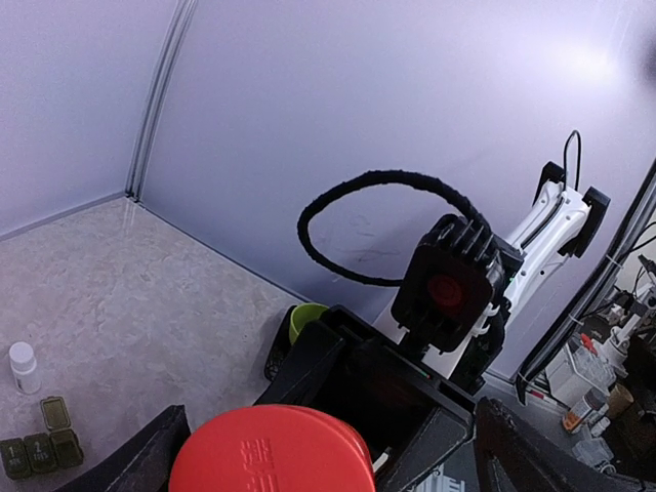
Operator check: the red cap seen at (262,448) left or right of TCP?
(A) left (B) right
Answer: A
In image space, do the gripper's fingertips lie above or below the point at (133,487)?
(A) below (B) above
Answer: B
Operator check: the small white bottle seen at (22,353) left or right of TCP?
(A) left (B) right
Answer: A
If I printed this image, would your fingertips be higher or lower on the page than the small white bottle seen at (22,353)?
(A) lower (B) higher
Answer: A
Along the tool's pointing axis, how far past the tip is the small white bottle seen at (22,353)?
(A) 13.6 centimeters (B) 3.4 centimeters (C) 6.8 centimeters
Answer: A
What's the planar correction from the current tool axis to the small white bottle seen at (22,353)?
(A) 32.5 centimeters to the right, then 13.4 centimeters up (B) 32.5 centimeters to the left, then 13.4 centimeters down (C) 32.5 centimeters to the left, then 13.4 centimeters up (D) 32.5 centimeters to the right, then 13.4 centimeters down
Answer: B
